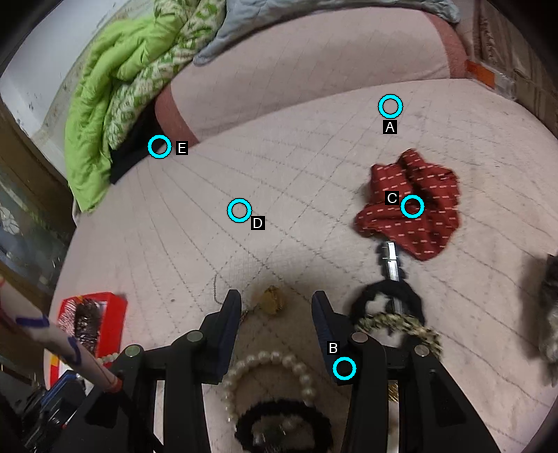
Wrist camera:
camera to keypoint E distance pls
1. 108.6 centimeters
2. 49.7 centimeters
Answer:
2.
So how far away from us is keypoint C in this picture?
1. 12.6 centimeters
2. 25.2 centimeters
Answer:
1.
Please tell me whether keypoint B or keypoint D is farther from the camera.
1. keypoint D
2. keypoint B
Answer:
1.
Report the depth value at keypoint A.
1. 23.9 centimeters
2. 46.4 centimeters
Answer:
1.
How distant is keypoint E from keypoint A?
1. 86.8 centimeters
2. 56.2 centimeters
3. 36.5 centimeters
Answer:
2.
